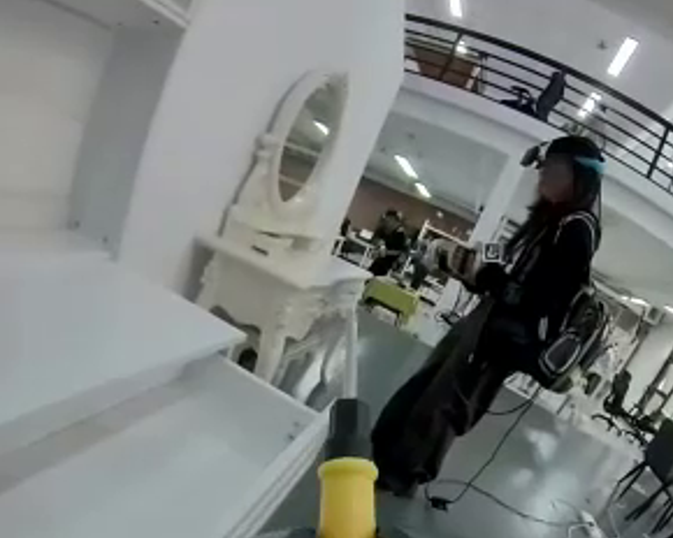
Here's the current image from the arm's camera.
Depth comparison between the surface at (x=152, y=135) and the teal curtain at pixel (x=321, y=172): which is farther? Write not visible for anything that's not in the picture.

not visible

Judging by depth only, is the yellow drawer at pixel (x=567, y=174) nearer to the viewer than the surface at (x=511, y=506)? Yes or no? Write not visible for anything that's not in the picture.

not visible

